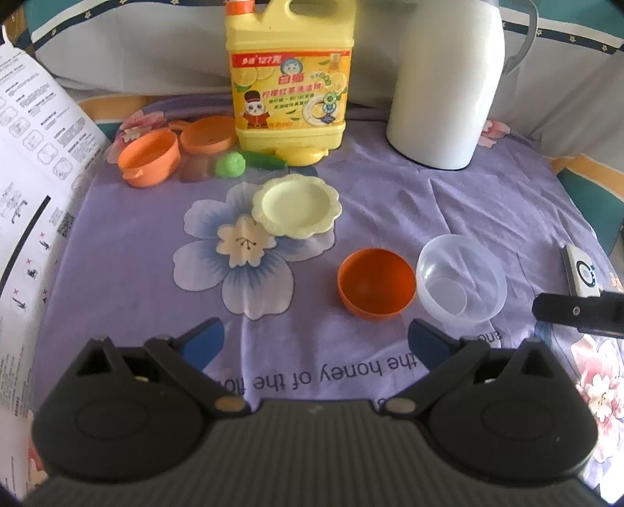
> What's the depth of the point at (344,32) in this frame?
25.9 cm.
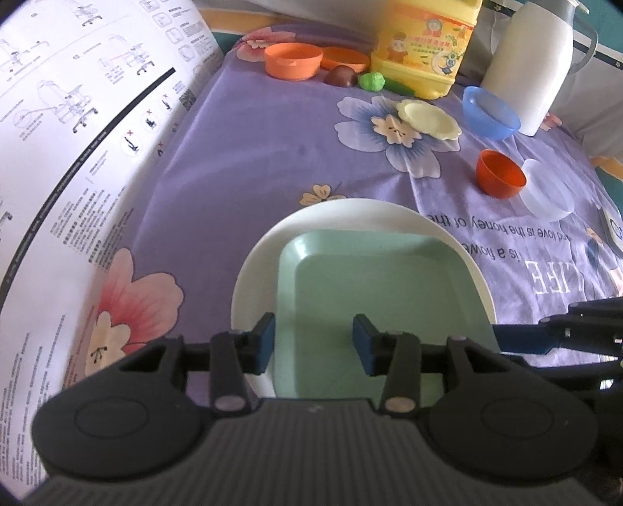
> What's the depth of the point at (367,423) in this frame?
5.3 cm.
